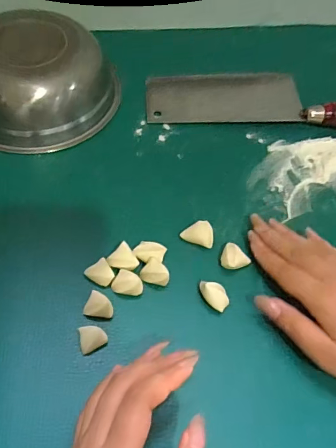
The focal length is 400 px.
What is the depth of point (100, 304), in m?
0.341
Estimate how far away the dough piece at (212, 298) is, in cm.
34.8
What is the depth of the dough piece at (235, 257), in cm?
36.7
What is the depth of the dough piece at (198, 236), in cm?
38.0
